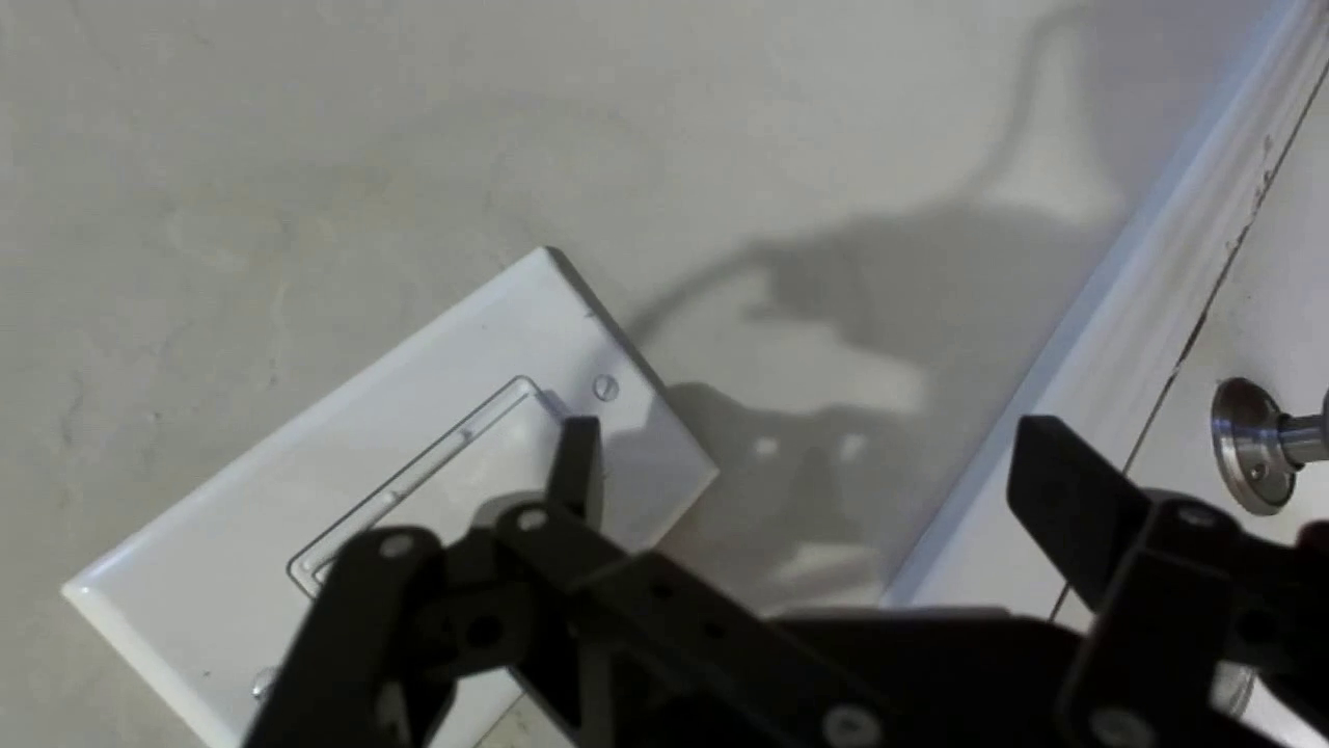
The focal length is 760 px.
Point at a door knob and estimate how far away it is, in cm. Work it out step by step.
Position in the image: (1271, 443)
Edges: (1269, 395), (1269, 514)
Apparent span = 514 - 395 = 119 px
Real span ≈ 6.3 cm
Distance = focal length × real span / apparent span = 760 × 6.3 / 119 = 40.2 cm
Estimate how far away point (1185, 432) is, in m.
0.364
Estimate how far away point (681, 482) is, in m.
0.206
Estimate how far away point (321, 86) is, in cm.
18.5
